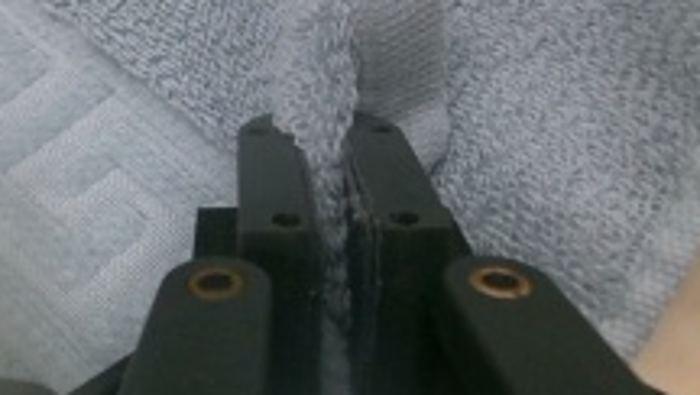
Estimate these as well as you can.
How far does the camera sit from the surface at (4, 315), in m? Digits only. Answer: 0.100
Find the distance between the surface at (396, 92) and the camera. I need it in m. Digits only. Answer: 0.112
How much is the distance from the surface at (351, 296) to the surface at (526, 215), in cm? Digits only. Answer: 3.1
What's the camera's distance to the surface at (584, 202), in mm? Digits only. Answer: 106
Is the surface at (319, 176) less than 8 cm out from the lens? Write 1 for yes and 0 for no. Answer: 0
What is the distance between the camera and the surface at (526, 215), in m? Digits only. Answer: 0.106
